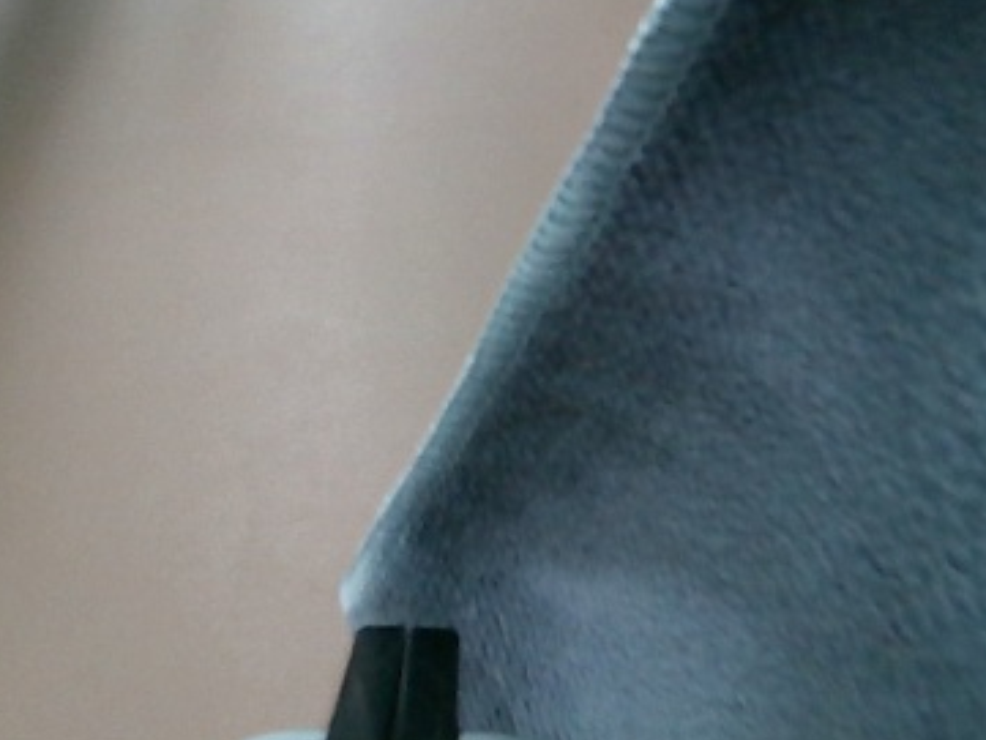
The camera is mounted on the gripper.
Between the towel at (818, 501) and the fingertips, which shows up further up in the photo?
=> the towel at (818, 501)
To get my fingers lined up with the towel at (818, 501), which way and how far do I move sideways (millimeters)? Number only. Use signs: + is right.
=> 63
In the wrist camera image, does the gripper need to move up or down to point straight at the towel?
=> up
